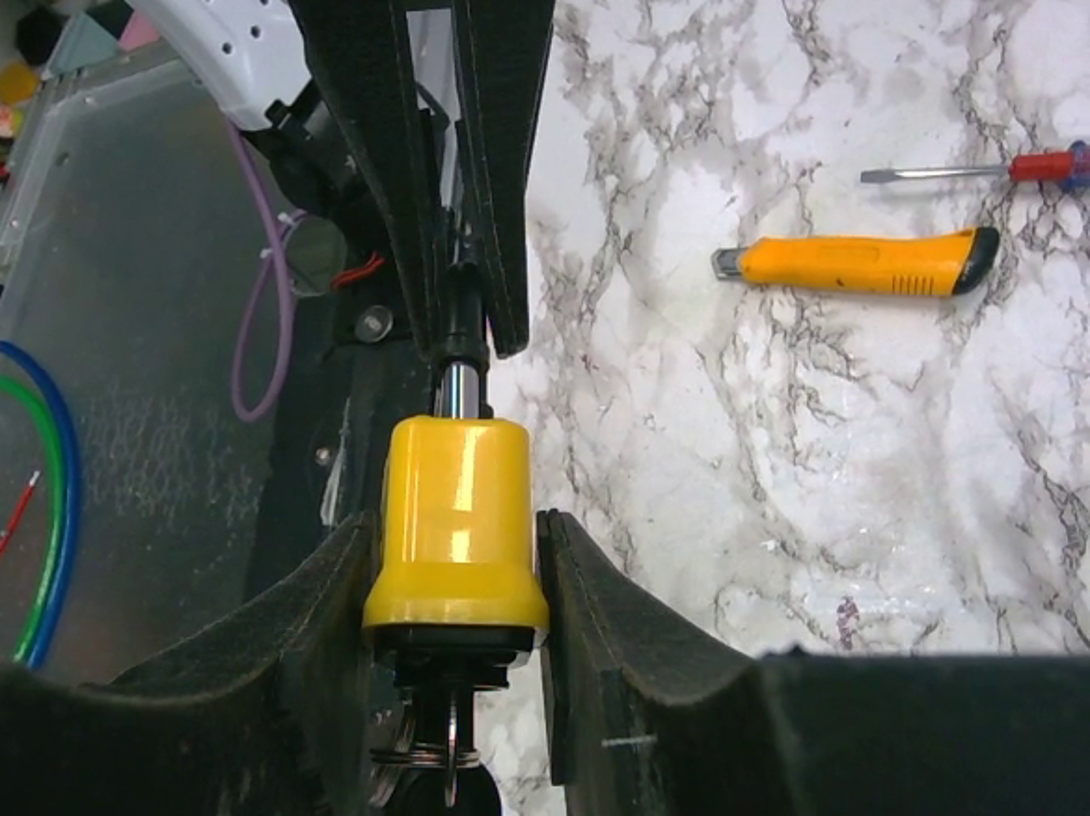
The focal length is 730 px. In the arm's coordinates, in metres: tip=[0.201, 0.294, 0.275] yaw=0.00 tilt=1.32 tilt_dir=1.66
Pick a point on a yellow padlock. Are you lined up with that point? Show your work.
Yellow padlock: pixel (455, 522)
Spot straight below the gripper: (470, 529)
Error right in the image ≈ 0.013 m (measured in the arm's xy plane; from this camera angle, the point appears left of the landing spot)
Error up in the image ≈ -0.011 m
Image right, in the arm's axes = (cos(yaw), sin(yaw)) = (cos(0.00), sin(0.00)) = (1.000, 0.000)
Image up, in the arm's axes = (-sin(yaw), cos(yaw)) = (0.000, 1.000)
Move = error right × image right + error up × image up = 0.013 × (1.000, 0.000) + (-0.011) × (0.000, 1.000) = (0.013, -0.011) m
Goal = tip + move = (0.201, 0.294) + (0.013, -0.011) = (0.214, 0.283) m
Distance to move = √(0.013² + (-0.011)²) = 0.017 m
Lined up (within 0.02 m)? 0.017 < 0.02, so yes
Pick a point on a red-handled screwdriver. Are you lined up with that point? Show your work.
Red-handled screwdriver: pixel (977, 170)
Spot straight below the gripper: (470, 529)
Error right in the image ≈ 0.199 m
Error up in the image ≈ 0.252 m
Image right, in the arm's axes = (cos(yaw), sin(yaw)) = (cos(0.00), sin(0.00)) = (1.000, 0.000)
Image up, in the arm's axes = (-sin(yaw), cos(yaw)) = (0.000, 1.000)
Move = error right × image right + error up × image up = 0.199 × (1.000, 0.000) + 0.252 × (0.000, 1.000) = (0.199, 0.252) m
Goal = tip + move = (0.201, 0.294) + (0.199, 0.252) = (0.400, 0.546) m
Distance to move = √(0.199² + 0.252²) = 0.321 m
Lined up (within 0.02 m)? 0.321 ≥ 0.02, so no
